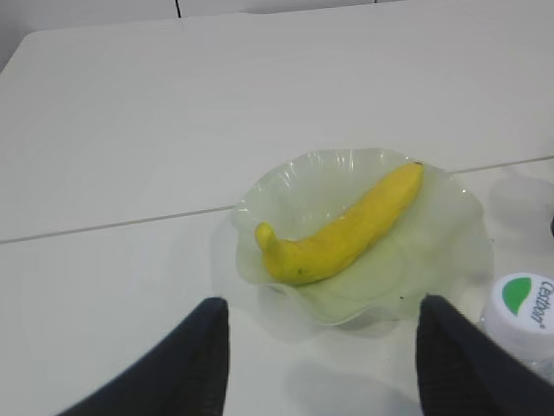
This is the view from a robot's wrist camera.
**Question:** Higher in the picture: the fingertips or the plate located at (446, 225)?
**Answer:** The plate located at (446, 225)

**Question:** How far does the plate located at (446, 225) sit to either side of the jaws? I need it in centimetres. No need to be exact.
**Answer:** Right 12 cm

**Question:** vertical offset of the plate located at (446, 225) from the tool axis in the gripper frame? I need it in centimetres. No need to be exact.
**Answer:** Down 10 cm

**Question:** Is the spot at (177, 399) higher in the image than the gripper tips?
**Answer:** No

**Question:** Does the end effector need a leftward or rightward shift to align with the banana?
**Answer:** Right

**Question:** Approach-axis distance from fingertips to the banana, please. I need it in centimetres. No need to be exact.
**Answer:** Approx. 29 cm

